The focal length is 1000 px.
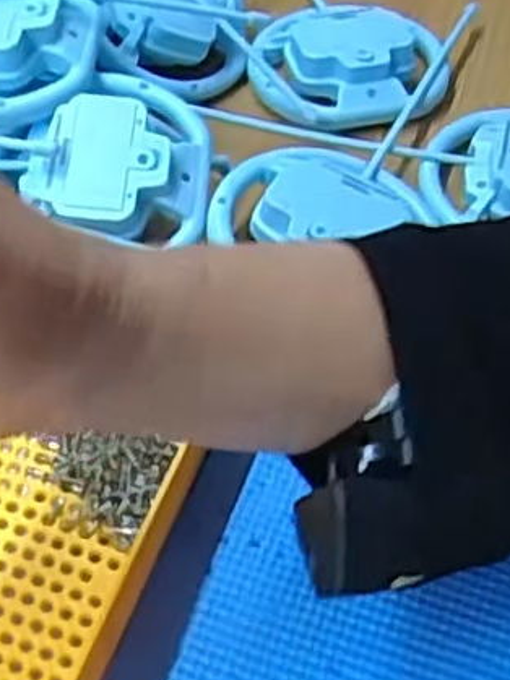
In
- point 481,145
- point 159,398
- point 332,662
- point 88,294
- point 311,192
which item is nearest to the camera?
point 88,294

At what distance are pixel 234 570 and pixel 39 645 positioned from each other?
0.07 meters

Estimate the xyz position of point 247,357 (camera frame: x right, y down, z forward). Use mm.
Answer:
(-2, 4, 258)

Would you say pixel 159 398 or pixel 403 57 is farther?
pixel 403 57

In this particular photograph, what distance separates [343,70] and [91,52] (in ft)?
0.43

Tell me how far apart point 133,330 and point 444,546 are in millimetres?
104

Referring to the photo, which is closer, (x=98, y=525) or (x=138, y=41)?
(x=98, y=525)

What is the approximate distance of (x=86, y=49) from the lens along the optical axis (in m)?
0.46

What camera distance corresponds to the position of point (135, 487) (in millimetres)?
349

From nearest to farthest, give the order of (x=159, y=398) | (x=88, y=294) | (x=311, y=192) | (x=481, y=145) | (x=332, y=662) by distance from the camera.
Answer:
1. (x=88, y=294)
2. (x=159, y=398)
3. (x=332, y=662)
4. (x=311, y=192)
5. (x=481, y=145)

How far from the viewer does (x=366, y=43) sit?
51.2 centimetres

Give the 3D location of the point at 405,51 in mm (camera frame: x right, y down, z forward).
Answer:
(79, -152, 521)

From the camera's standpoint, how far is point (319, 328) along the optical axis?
269 mm

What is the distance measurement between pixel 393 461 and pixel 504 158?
0.774 ft

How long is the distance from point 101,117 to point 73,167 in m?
0.03

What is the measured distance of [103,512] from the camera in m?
0.35

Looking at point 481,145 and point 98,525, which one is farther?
point 481,145

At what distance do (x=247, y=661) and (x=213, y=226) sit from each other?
0.19 metres

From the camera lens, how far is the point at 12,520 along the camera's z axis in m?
0.35

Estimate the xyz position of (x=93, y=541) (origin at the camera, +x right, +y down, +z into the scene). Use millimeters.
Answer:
(-55, 69, 345)

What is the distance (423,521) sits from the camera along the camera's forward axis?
0.881ft

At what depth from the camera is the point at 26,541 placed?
0.34 meters

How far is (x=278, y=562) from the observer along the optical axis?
35.4cm
